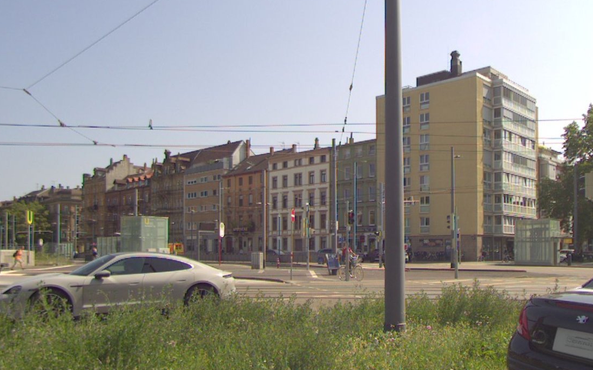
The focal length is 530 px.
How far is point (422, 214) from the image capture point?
70.8 m

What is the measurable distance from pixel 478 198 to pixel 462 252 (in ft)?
22.5

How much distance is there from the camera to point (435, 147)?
70.2 metres

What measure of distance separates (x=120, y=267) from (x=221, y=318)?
437cm

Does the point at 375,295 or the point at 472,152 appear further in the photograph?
the point at 472,152

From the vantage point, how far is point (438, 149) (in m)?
69.8

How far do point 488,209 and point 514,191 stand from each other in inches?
224

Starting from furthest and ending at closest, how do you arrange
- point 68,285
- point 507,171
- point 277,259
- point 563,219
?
1. point 507,171
2. point 563,219
3. point 277,259
4. point 68,285

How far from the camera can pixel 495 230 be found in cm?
6784

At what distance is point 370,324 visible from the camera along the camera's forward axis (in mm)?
7735

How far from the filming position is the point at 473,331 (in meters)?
6.84

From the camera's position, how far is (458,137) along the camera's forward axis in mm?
67837

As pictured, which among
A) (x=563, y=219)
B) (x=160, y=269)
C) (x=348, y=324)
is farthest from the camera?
(x=563, y=219)

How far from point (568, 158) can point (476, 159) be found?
37.1 ft

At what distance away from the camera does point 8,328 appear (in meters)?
5.99

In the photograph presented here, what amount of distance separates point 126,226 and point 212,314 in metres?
44.6

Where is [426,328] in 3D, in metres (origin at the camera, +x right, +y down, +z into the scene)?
(1.68, 1.78, 6.64)

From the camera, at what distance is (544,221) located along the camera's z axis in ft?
159

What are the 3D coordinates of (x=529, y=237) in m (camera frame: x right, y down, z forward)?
(22.07, 4.77, 49.23)

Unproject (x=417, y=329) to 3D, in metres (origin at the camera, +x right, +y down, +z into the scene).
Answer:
(1.77, 2.03, 7.57)

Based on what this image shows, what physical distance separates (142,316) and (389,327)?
3.23 meters

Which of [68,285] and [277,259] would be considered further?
[277,259]

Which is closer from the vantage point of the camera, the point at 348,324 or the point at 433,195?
the point at 348,324
